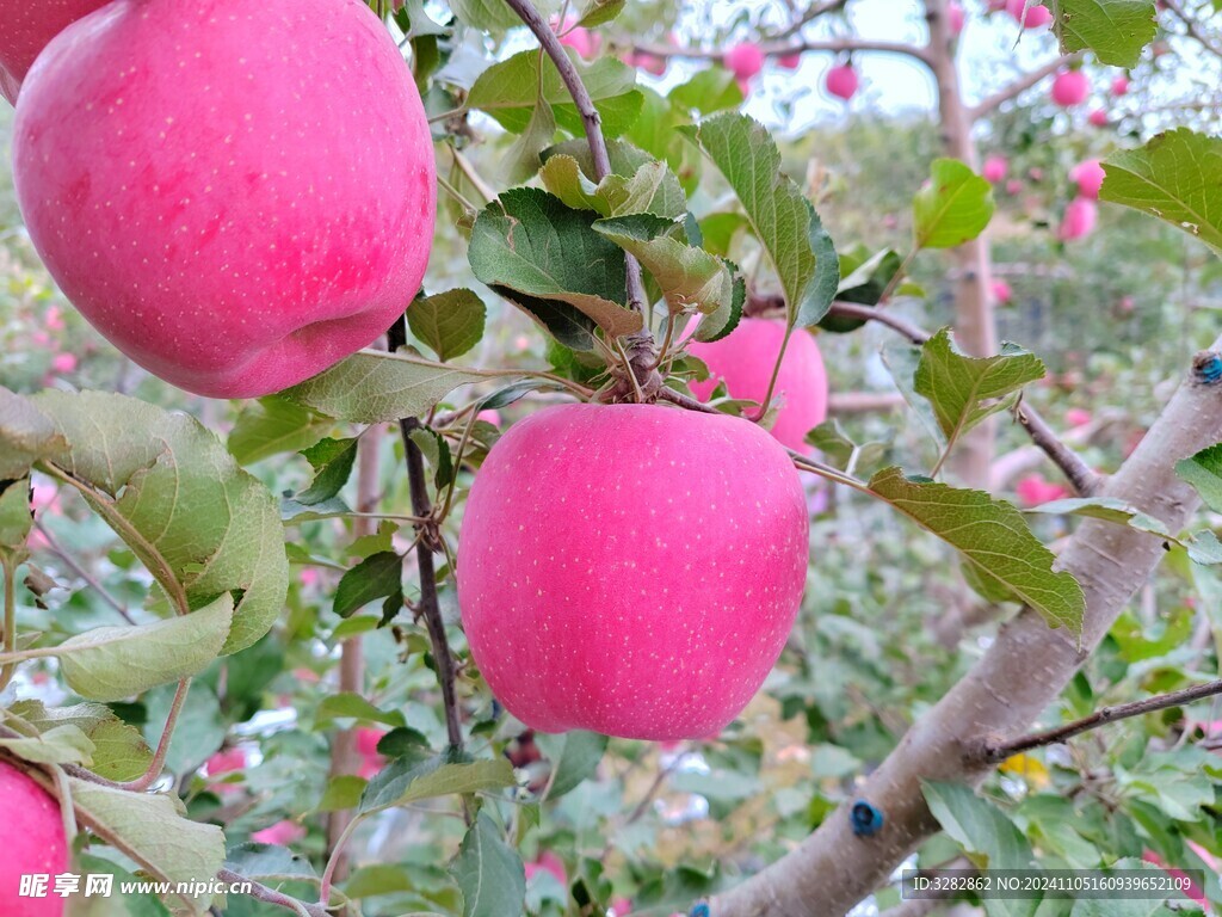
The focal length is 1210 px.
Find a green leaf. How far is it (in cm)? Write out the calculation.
Position in the image: (174, 504)
Endpoints: (45, 392), (281, 609)
Span in the image = √((281 − 45)² + (609 − 392)²) = 321 px
True span ≈ 6.3 cm
Depth = focal length × true span ÷ span in the image = 1210 × 6.3 ÷ 321 = 23.7 cm
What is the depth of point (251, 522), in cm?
24.7
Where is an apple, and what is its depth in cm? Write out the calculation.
Position in the image: (630, 568)
Endpoints: (471, 650), (800, 482)
Span in the image = √((800 − 471)² + (650 − 482)²) = 369 px
True span ≈ 8.6 cm
Depth = focal length × true span ÷ span in the image = 1210 × 8.6 ÷ 369 = 28.2 cm
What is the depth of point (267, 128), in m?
0.230
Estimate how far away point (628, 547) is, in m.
0.276
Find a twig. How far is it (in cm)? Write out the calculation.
Position in the image: (423, 564)
Endpoints: (393, 325), (460, 748)
Span in the image = √((460 − 393)² + (748 − 325)²) = 428 px
True span ≈ 12.0 cm
Depth = focal length × true span ÷ span in the image = 1210 × 12.0 ÷ 428 = 33.9 cm
